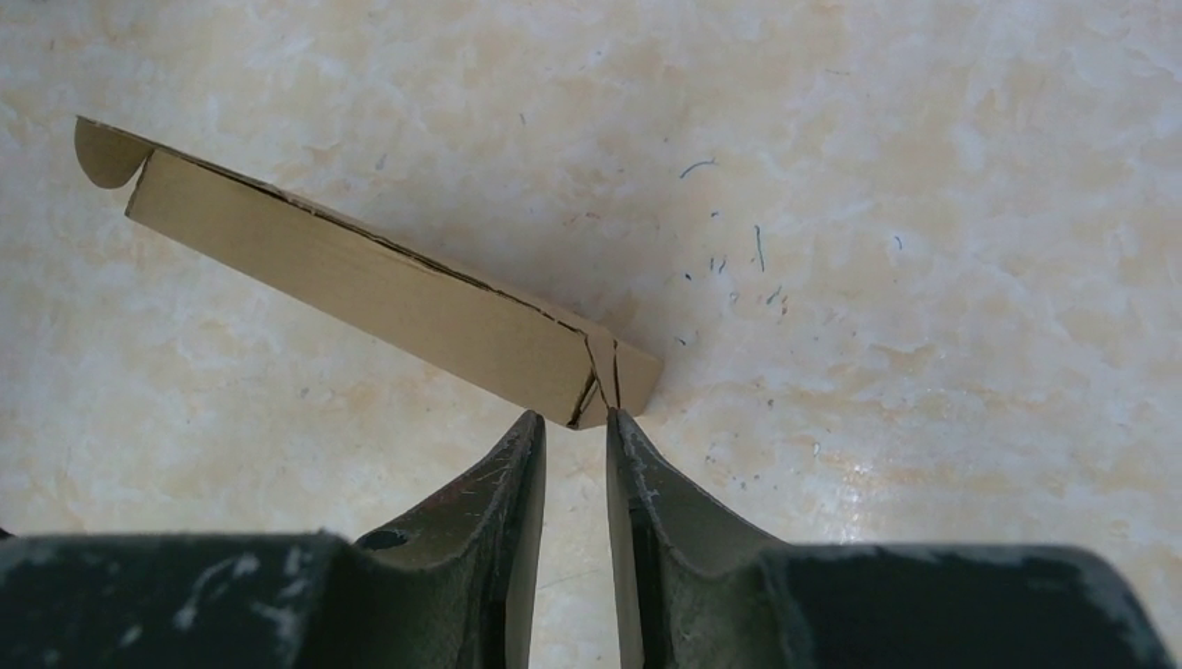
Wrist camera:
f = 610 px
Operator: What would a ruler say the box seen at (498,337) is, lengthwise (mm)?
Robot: 247 millimetres end to end.
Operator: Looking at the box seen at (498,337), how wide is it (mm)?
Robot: Roughly 32 millimetres.
